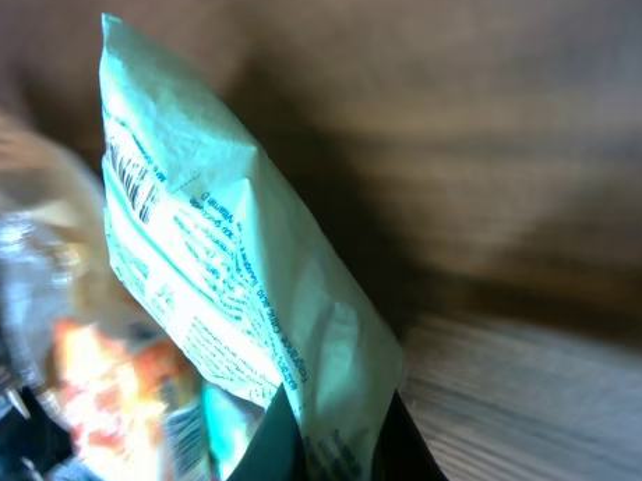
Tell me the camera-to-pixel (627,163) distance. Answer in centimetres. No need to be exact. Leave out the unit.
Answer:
7
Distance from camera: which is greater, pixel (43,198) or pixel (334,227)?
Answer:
pixel (43,198)
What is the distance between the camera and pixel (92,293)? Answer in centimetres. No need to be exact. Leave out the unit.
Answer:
17
